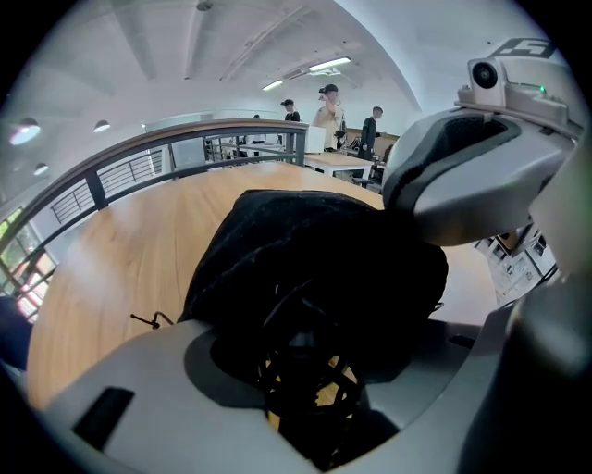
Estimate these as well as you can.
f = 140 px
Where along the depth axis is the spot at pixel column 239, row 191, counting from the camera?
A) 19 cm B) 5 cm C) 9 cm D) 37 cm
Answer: D
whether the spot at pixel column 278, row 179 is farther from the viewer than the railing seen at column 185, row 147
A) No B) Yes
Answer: A
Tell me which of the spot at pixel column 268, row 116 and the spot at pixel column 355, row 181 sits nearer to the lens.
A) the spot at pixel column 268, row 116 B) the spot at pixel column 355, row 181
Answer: B
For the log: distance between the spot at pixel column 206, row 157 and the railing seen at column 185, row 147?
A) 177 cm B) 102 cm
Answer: B
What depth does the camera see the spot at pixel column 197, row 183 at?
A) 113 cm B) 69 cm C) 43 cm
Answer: C
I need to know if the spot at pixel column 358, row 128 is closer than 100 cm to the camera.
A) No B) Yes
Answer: A
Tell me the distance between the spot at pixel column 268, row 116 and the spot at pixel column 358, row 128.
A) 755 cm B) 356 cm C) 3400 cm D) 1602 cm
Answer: B
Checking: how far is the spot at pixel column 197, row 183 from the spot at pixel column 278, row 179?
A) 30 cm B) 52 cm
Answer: A
